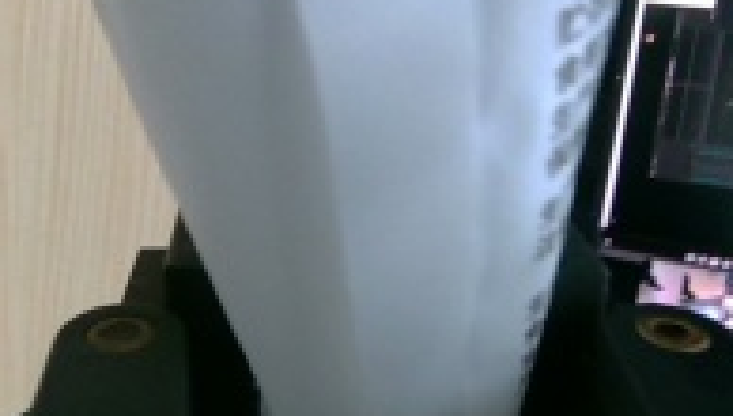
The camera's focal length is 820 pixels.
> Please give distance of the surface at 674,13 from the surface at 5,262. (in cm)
Around 140.1cm.
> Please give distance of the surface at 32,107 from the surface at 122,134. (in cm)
Around 6.0cm.
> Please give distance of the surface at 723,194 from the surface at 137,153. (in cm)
Around 135.5cm.
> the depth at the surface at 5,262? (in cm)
Around 24.7cm.
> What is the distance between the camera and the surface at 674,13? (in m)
Around 1.445m.
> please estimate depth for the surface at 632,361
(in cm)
Around 7.2cm.
